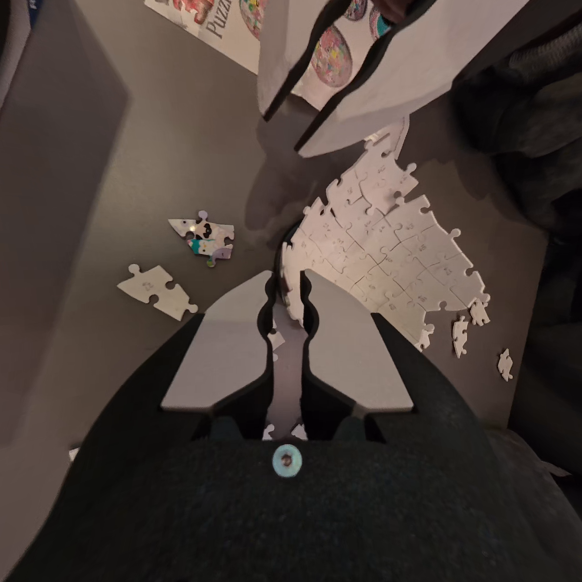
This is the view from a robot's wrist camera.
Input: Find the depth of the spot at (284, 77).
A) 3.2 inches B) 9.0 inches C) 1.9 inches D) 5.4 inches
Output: A
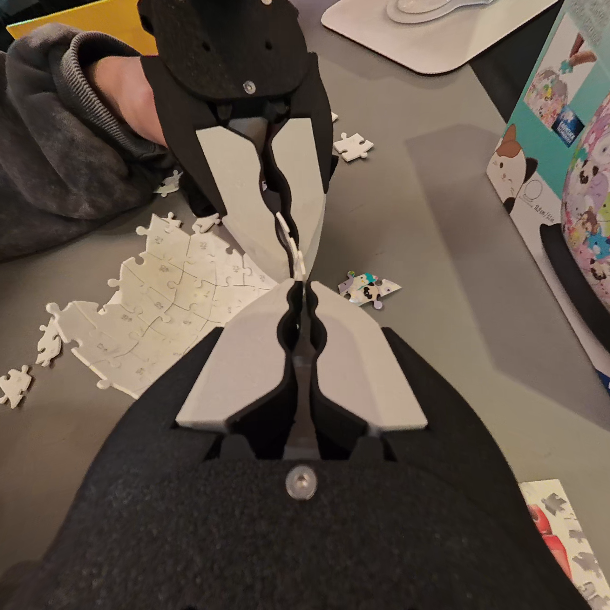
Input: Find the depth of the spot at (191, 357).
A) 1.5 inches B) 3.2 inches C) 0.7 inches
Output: B
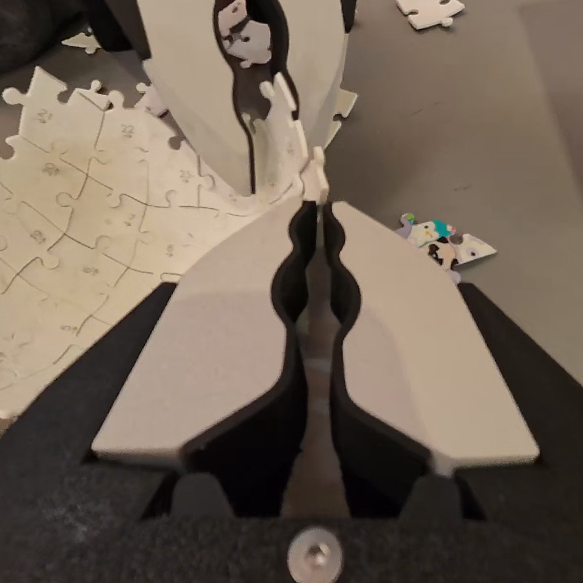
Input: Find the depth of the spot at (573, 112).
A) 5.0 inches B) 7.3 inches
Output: B
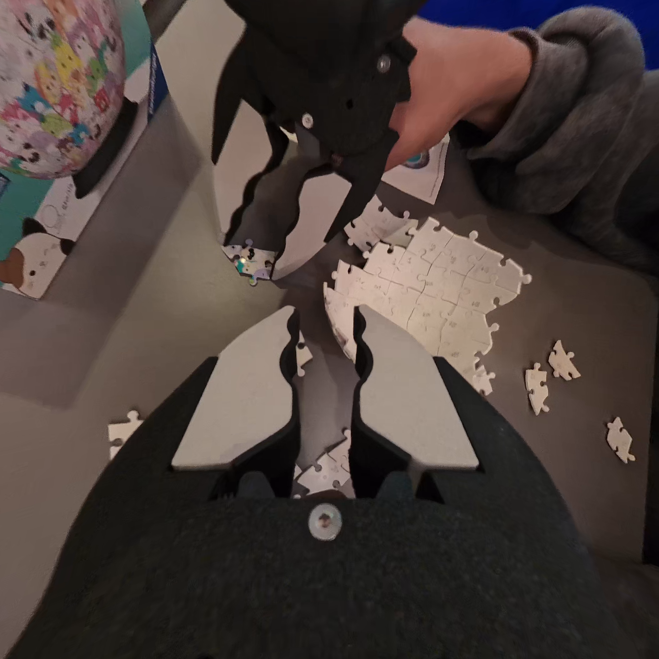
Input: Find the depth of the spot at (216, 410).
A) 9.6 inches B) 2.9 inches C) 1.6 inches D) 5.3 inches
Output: B
